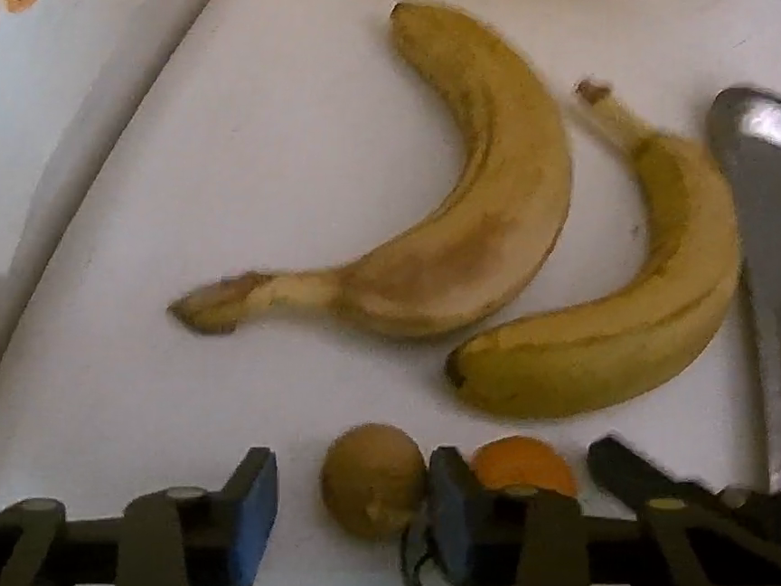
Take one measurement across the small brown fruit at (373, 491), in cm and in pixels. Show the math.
Real span ≈ 3.0 cm
Edges: (373, 423), (373, 538)
Span in pixels = 538 - 423 = 115 px
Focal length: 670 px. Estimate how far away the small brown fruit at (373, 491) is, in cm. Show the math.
Distance = focal length * real span / span in pixels = 670 * 3.0 / 115 = 17.5 cm
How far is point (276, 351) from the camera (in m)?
0.193
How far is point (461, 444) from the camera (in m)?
0.191
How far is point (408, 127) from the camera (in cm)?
24.0
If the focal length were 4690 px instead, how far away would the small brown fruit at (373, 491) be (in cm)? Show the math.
Distance = focal length * real span / span in pixels = 4690 * 3.0 / 115 = 122.3 cm
